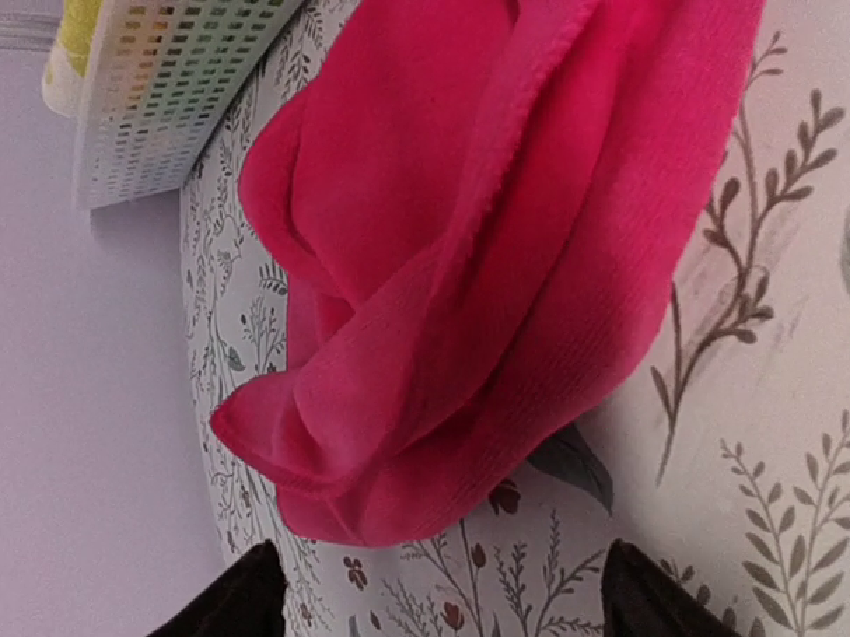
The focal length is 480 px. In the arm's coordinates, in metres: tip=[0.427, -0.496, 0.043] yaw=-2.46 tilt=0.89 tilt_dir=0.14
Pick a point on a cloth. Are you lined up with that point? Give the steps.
Cloth: at (478, 196)
Going straight down, the gripper lands at: (542, 521)
Gap right in the image ~ 0.009 m (measured in the arm's xy plane; from this camera angle, the point appears left of the landing spot)
Gap up in the image ~ 0.076 m
Image right, in the arm's axes = (cos(yaw), sin(yaw)) = (cos(-2.46), sin(-2.46)) = (-0.777, -0.630)
Image up, in the arm's axes = (-sin(yaw), cos(yaw)) = (0.630, -0.777)
Move = gap right * image right + gap up * image up = 0.009 * (-0.777, -0.630) + 0.076 * (0.630, -0.777) = (0.041, -0.065) m
New position = tip + move = (0.427, -0.496) + (0.041, -0.065) = (0.468, -0.561) m
Length of the move = sqrt(0.041**2 + (-0.065)**2) = 0.077 m
Lined up (within 0.02 m)? 0.077 >= 0.02, so no
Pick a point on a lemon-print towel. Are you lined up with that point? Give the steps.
Lemon-print towel: at (67, 63)
Going straight down, the gripper lands at: (542, 521)
Gap right in the image ~ -0.182 m
Gap up in the image ~ 0.182 m
Image right, in the arm's axes = (cos(yaw), sin(yaw)) = (cos(-2.46), sin(-2.46)) = (-0.777, -0.630)
Image up, in the arm's axes = (-sin(yaw), cos(yaw)) = (0.630, -0.777)
Move = gap right * image right + gap up * image up = -0.182 * (-0.777, -0.630) + 0.182 * (0.630, -0.777) = (0.256, -0.027) m
New position = tip + move = (0.427, -0.496) + (0.256, -0.027) = (0.683, -0.523) m
Length of the move = sqrt(0.256**2 + (-0.027)**2) = 0.257 m
Lined up (within 0.02 m)? 0.257 >= 0.02, so no
